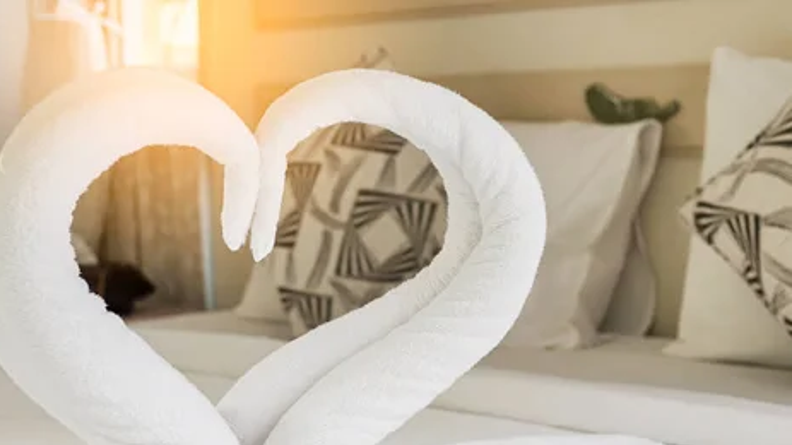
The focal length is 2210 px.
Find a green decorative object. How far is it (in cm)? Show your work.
Pixel: (625, 106)
Opposite edges: (585, 101), (676, 113)
Apparent size = sqrt((676 - 585)**2 + (113 - 101)**2) = 92 px
True size ~ 14.4 cm
Distance = focal length * true size / apparent size = 2210 * 14.4 / 92 = 345.9 cm
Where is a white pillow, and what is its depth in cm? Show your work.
Pixel: (575, 235)
Opposite edges: (247, 317), (644, 194)
Apparent size = sqrt((644 - 247)**2 + (317 - 194)**2) = 416 px
True size ~ 64.0 cm
Distance = focal length * true size / apparent size = 2210 * 64.0 / 416 = 340.0 cm
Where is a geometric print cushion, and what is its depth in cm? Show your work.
Pixel: (353, 221)
Opposite edges: (293, 331), (401, 137)
Apparent size = sqrt((401 - 293)**2 + (331 - 137)**2) = 222 px
True size ~ 34.8 cm
Distance = focal length * true size / apparent size = 2210 * 34.8 / 222 = 346.4 cm
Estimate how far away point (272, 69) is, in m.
4.10
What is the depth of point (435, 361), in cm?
222.9
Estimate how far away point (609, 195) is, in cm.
339.4
